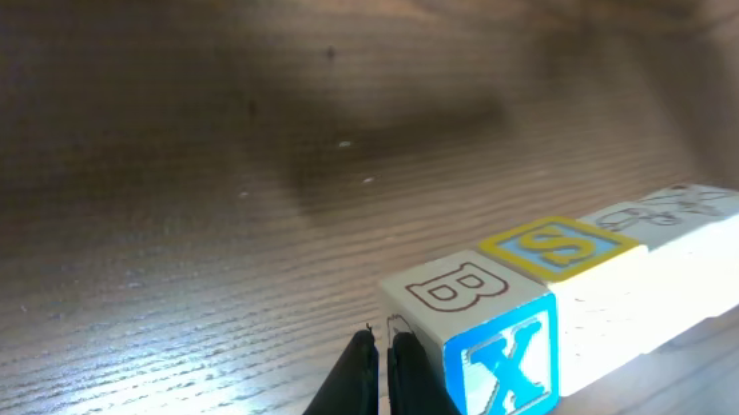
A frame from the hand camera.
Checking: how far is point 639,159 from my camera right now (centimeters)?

27.8

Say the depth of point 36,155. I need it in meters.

0.127

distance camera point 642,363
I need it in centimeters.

28.4

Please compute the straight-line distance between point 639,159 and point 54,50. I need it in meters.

0.309

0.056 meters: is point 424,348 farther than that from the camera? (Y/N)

Y

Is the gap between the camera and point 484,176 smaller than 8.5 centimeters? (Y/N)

N

